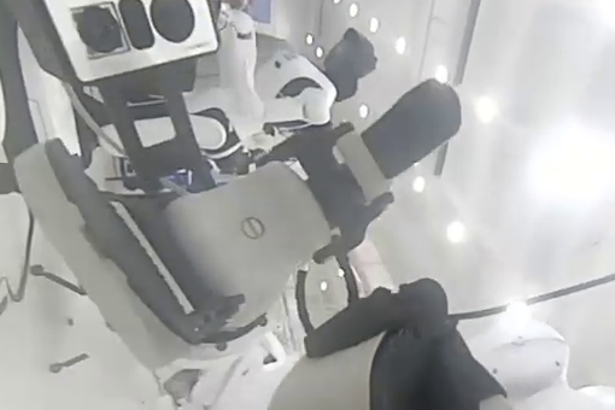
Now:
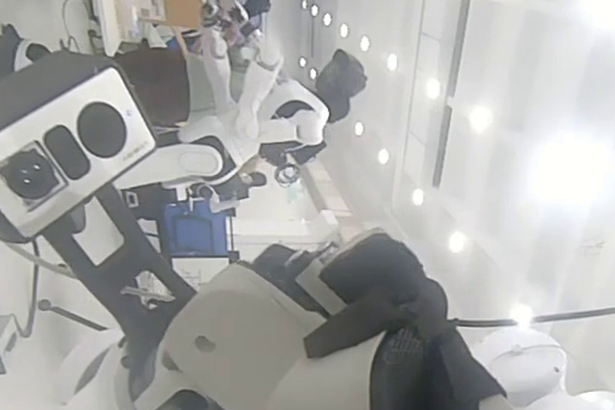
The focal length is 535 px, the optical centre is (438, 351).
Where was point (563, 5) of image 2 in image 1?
out of view
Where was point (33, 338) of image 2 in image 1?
[24, 302]
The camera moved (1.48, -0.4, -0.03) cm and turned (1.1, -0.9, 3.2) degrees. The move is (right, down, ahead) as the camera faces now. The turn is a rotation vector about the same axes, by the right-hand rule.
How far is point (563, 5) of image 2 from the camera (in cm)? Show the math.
Match in image 1: out of view, so can't triangulate
Estimated depth: about 469.3 cm
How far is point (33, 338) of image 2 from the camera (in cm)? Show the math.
Match in image 1: (24, 302)
Lens distortion: small
Corrected for the turn = (24, 302) rotated by (-1.1, 0.9, -3.2) degrees = (36, 335)
Shift in x = 36 - 33 = 3 px, too small to triangulate
Estimated depth: about 240.5 cm
